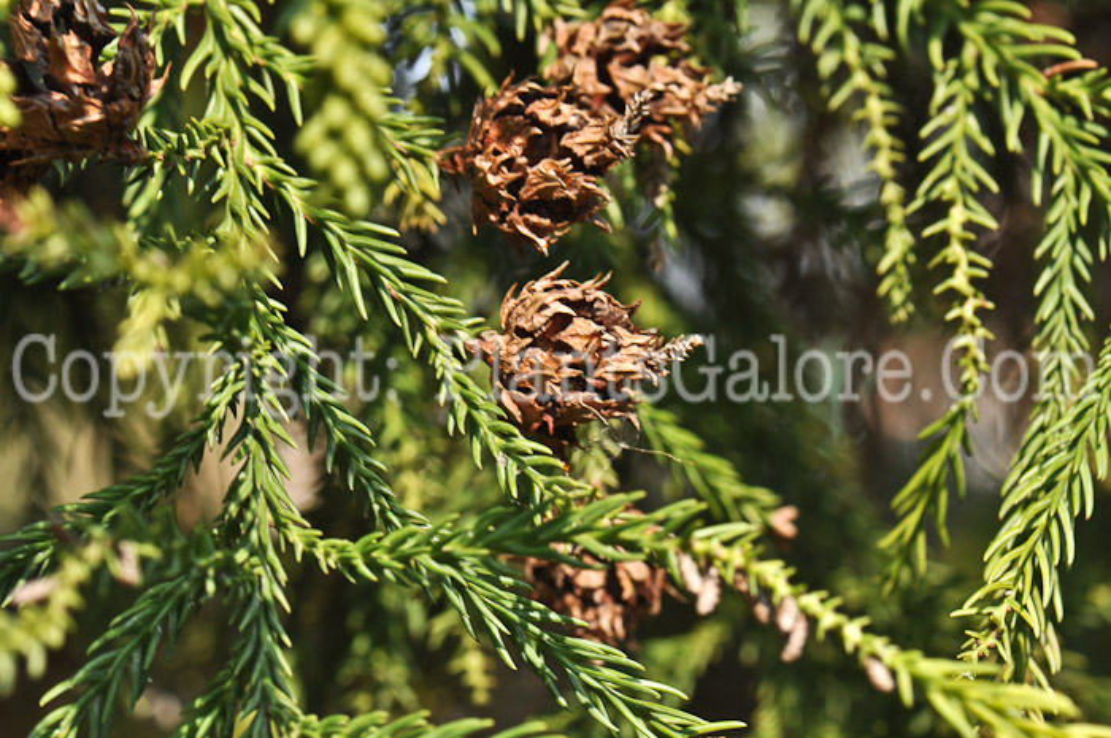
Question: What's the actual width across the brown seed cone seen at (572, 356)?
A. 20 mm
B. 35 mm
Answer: A

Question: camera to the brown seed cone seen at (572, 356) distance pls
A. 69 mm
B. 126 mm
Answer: B

